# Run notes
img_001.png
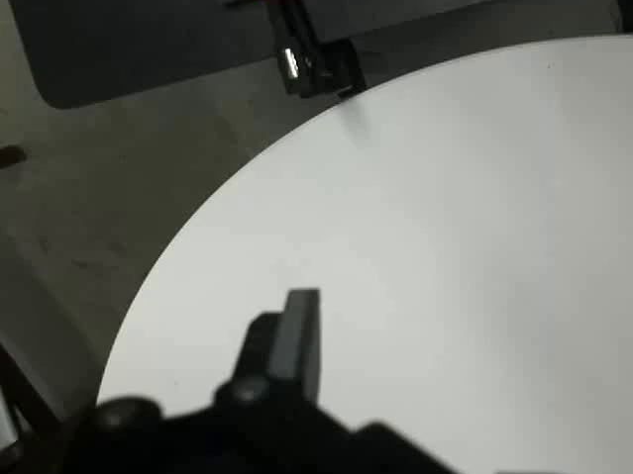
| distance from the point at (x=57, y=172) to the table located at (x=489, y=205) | 1.3 metres |
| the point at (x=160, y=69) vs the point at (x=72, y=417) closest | The point at (x=160, y=69) |
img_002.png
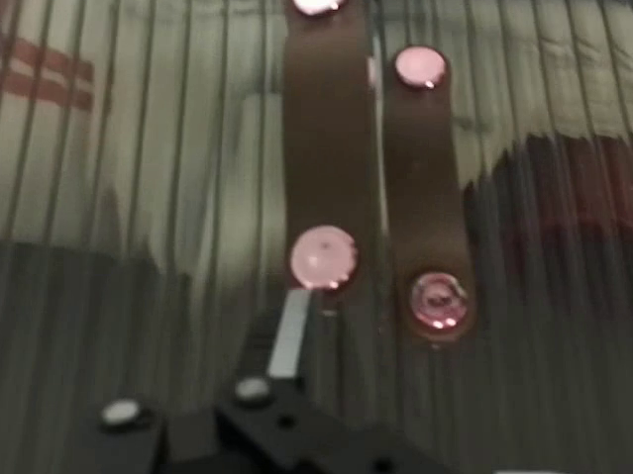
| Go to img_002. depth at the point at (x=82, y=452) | 0.1 metres |
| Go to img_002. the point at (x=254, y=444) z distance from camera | 0.1 metres |
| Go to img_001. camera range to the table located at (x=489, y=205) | 0.5 metres |
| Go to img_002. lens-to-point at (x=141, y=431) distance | 0.1 metres |
